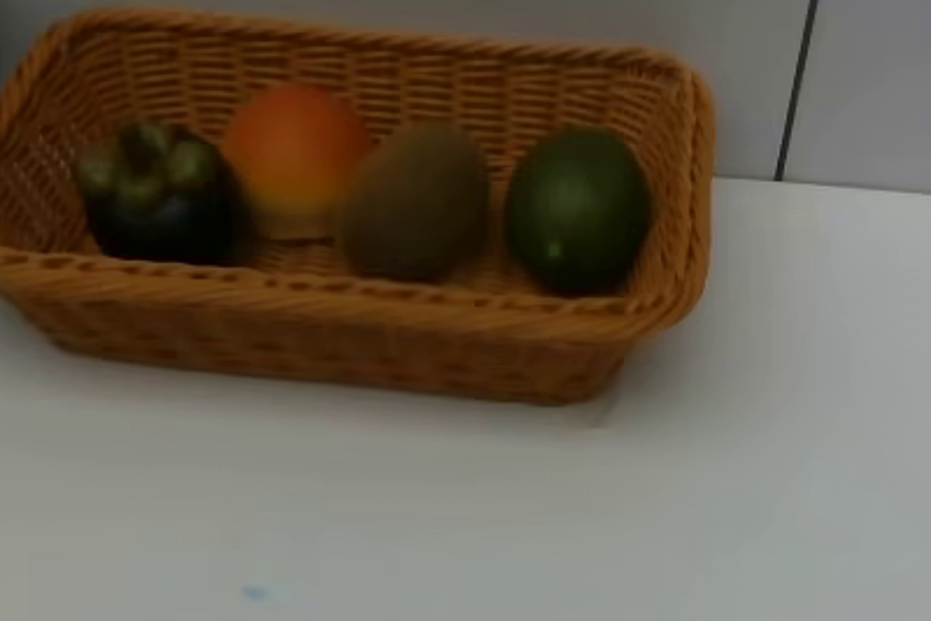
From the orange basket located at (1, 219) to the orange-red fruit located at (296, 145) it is 12.5 cm.
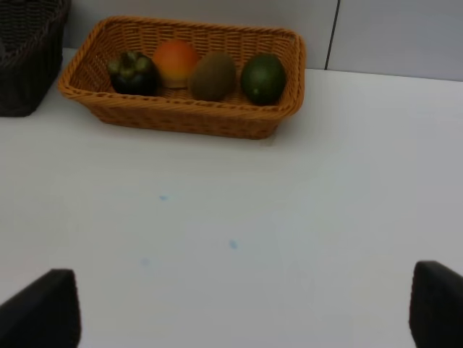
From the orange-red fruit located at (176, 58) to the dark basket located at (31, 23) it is 25.4 cm.
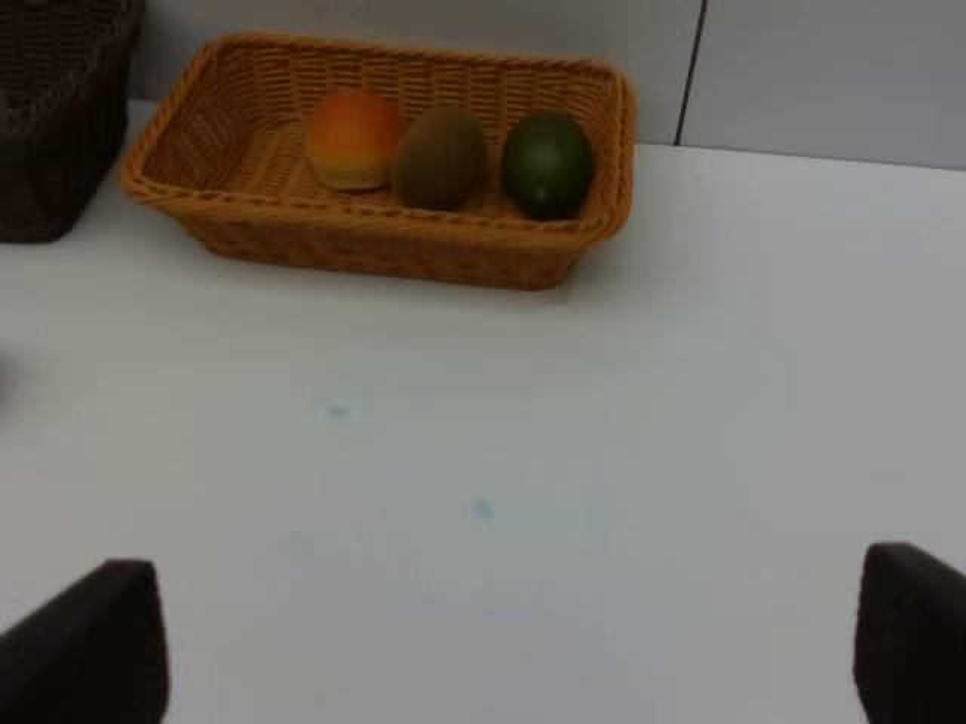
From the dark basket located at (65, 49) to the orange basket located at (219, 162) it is 16.6 cm.
